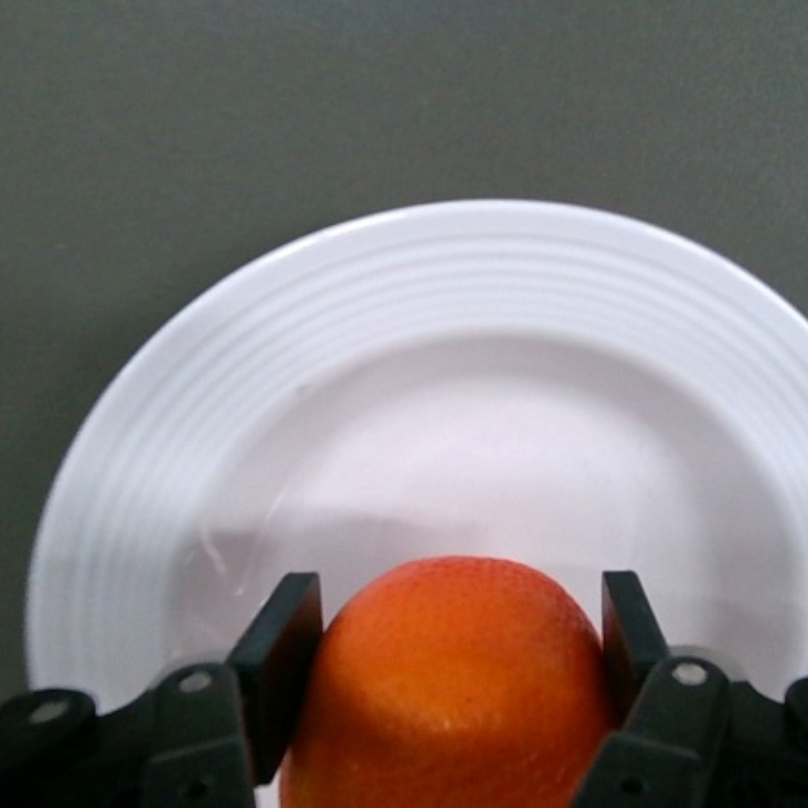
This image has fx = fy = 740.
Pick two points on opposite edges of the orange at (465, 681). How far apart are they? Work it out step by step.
Physical size ≈ 5.4 cm
Opposite edges: (310, 681), (604, 681)
Apparent size = 604 - 310 = 294 px
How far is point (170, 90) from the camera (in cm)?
18.5
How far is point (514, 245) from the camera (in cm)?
17.1
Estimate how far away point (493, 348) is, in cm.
18.5
